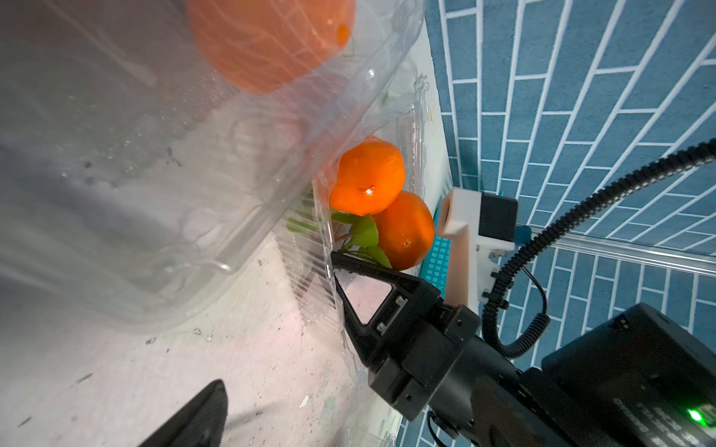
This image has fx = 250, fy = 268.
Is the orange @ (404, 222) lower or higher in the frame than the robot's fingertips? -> In the frame, the orange @ (404, 222) appears higher than the robot's fingertips.
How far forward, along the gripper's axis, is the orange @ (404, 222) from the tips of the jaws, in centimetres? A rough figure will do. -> Looks like 11 centimetres.
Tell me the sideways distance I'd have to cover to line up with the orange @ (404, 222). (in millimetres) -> Approximately 39 millimetres to the right.
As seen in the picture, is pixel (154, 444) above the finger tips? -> No.
